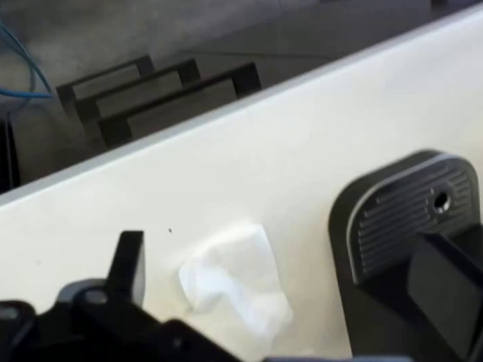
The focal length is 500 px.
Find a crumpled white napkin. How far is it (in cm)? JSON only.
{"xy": [244, 286], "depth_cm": 58.1}
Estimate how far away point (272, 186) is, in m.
0.56
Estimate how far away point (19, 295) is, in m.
0.50
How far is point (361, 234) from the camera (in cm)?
57.3
